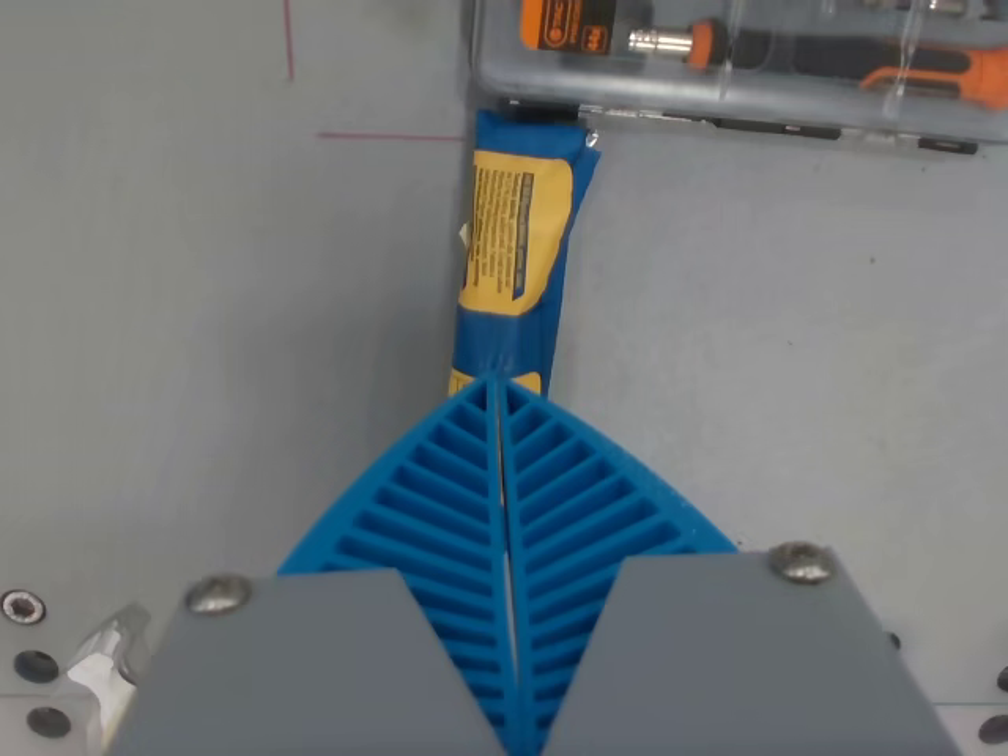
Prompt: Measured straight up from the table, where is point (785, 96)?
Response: about 2.0 centimeters

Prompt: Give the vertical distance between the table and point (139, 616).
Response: about 0.0 centimeters

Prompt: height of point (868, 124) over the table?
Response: about 1.8 centimeters

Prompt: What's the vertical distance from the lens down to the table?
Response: about 30.5 centimeters

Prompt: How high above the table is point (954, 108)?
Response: about 1.9 centimeters

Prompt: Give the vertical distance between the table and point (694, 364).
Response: about 0.0 centimeters

